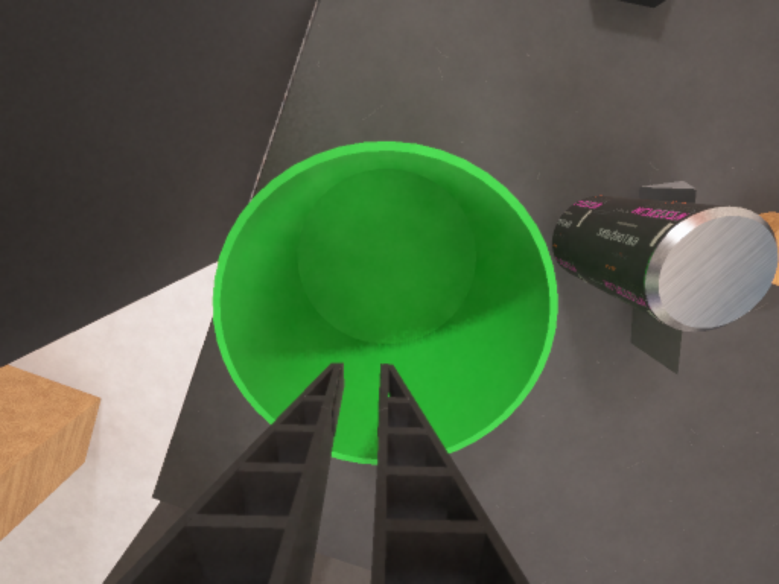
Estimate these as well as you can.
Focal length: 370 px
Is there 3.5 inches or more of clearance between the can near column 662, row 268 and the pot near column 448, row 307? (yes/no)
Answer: No.
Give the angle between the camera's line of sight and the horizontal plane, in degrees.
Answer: 73
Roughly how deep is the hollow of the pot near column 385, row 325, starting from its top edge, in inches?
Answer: 5.3
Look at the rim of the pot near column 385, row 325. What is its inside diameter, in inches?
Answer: 6.1
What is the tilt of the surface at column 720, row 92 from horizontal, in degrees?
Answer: 0
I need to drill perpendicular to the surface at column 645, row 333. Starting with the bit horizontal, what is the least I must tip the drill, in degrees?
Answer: 0
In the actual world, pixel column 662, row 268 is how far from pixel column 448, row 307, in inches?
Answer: 6.3
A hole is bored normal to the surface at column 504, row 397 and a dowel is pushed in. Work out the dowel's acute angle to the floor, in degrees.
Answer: 1
